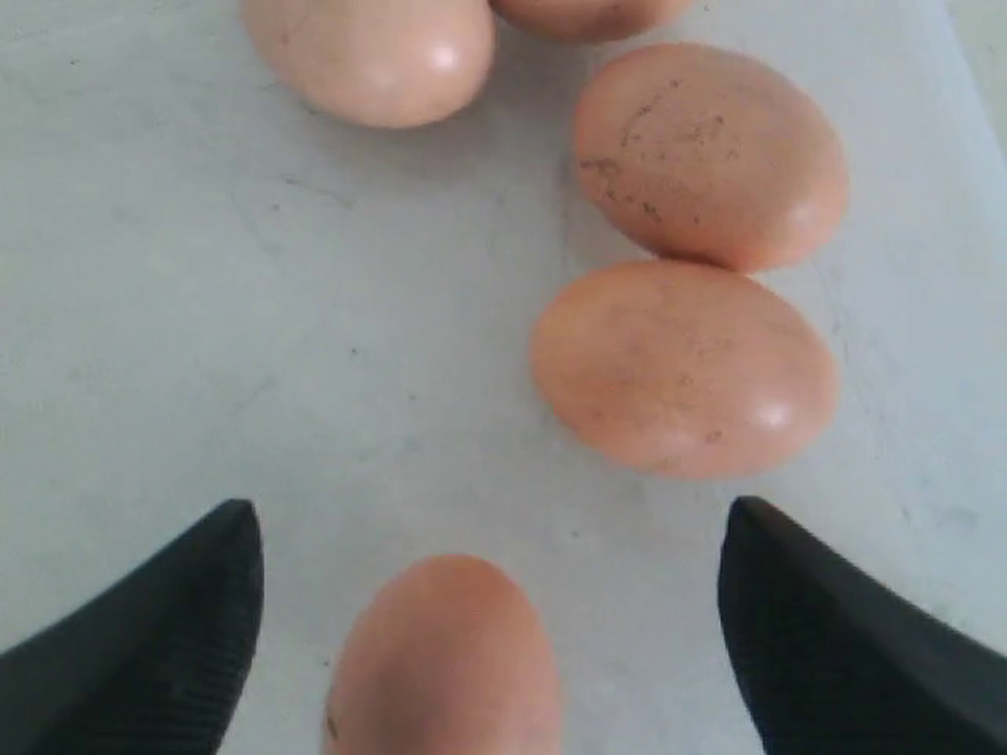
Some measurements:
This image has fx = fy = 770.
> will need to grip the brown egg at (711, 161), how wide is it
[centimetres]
5.3
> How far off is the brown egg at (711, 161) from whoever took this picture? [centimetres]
14.3
